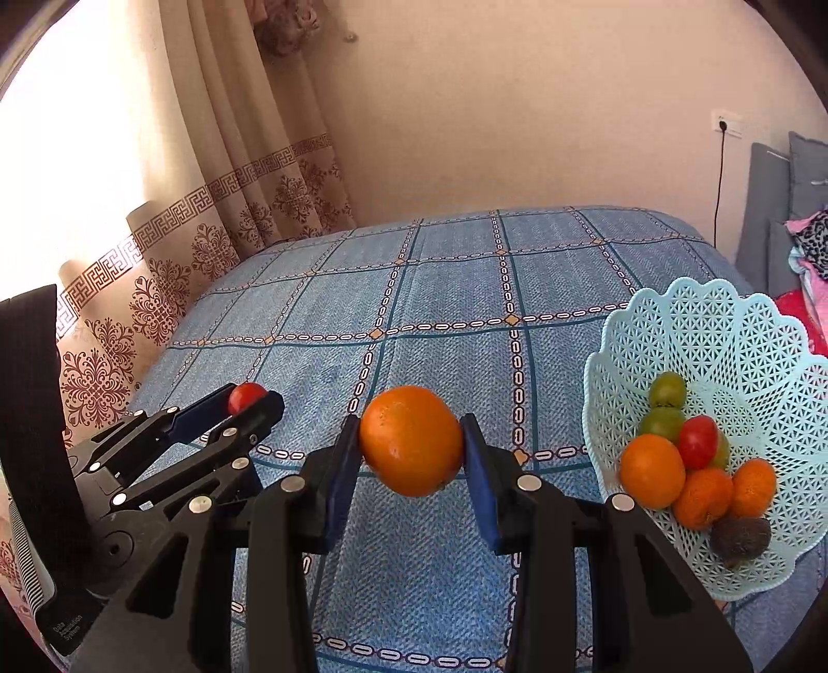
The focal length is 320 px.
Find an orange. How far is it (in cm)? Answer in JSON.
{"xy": [411, 440], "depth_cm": 10.1}
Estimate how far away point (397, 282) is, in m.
0.359
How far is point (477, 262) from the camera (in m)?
0.360
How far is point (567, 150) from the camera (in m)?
0.841
